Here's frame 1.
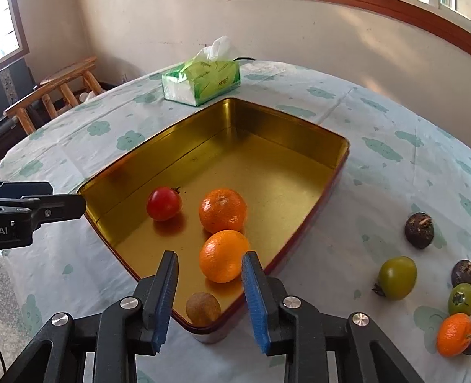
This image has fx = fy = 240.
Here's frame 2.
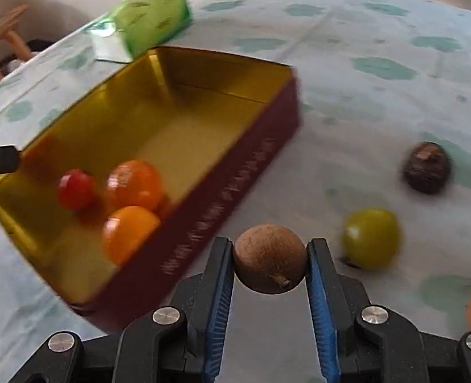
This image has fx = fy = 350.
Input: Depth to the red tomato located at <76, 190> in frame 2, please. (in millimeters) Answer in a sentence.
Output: As far as I can tell, the red tomato located at <76, 190> in frame 2 is 258 millimetres from the camera.
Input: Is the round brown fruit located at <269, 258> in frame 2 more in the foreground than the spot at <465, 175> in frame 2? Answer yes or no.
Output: Yes
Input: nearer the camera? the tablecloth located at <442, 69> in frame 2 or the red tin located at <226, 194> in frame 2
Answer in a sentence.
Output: Out of the tablecloth located at <442, 69> in frame 2 and the red tin located at <226, 194> in frame 2, closest to the camera is the red tin.
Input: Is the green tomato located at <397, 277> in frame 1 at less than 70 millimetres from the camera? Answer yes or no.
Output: No
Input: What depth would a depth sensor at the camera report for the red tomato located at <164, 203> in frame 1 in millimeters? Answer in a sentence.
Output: The distance between the camera and the red tomato located at <164, 203> in frame 1 comes out to 206 millimetres.
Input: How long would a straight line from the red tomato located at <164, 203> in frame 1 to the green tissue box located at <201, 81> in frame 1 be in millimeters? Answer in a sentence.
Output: The estimated distance from the green tissue box located at <201, 81> in frame 1 to the red tomato located at <164, 203> in frame 1 is 263 millimetres.
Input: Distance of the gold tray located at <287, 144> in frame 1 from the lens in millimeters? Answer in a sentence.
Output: The range from the camera to the gold tray located at <287, 144> in frame 1 is 295 millimetres.
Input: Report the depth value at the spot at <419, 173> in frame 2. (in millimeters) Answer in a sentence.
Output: The spot at <419, 173> in frame 2 has a depth from the camera of 215 millimetres.
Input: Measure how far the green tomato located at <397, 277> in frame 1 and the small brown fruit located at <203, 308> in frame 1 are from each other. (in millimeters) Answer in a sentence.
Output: The green tomato located at <397, 277> in frame 1 and the small brown fruit located at <203, 308> in frame 1 sit about 151 millimetres from each other.
